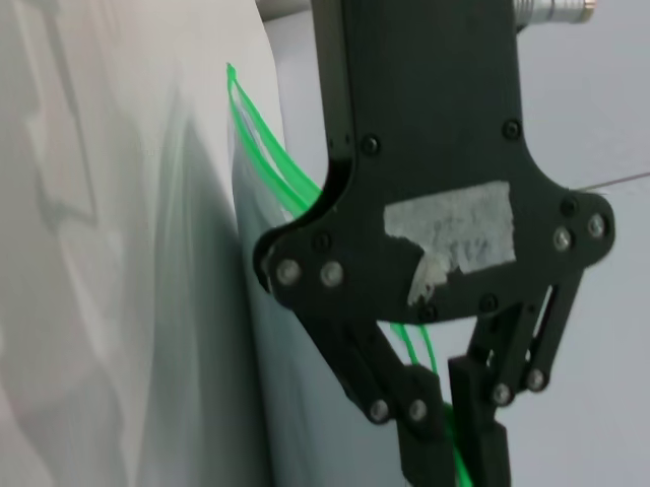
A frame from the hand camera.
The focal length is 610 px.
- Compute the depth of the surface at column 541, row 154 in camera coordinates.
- 56.0 cm.
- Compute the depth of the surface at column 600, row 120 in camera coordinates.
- 55.9 cm.
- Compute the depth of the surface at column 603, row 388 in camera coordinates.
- 47.6 cm.
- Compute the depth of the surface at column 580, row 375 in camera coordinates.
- 48.3 cm.
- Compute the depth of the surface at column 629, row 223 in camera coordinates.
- 52.0 cm.
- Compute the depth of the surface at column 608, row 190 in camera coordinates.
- 53.4 cm.
